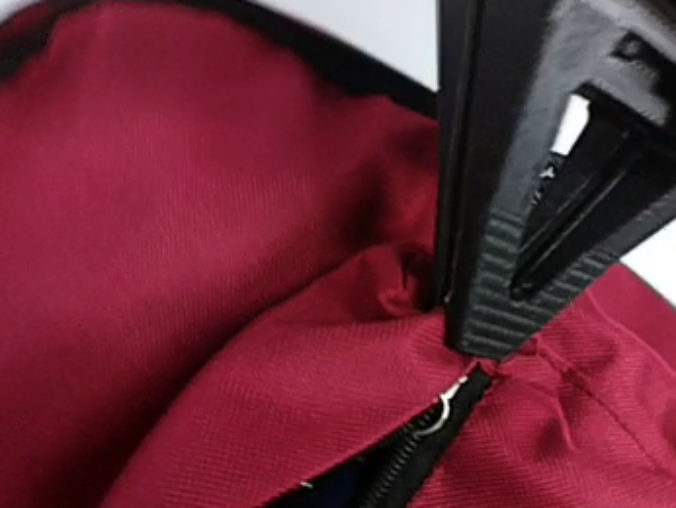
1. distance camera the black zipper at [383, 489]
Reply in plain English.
5.2 inches, roughly.
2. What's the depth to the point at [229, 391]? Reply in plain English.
It's roughly 4.8 inches from the lens.
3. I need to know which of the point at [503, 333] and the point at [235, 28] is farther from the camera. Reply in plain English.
My answer is the point at [235, 28].
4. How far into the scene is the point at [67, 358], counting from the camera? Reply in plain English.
The depth is 5.9 inches.
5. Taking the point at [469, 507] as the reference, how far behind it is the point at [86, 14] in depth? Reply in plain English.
The point at [86, 14] sits 2.8 inches further back.
